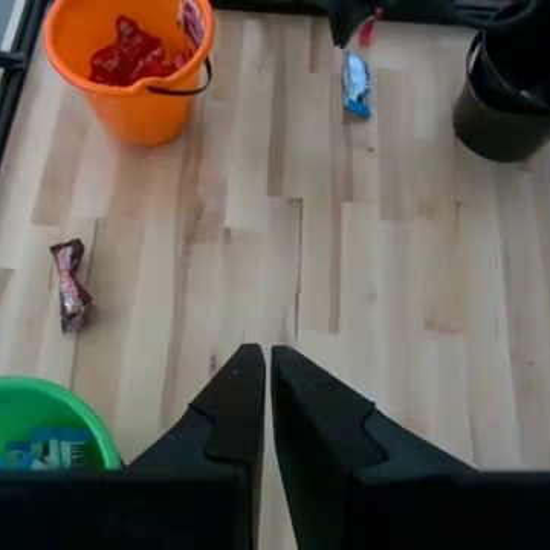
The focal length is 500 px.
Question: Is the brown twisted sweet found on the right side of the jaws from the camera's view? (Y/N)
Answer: N

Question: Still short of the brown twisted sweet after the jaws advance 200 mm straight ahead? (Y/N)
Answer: Y

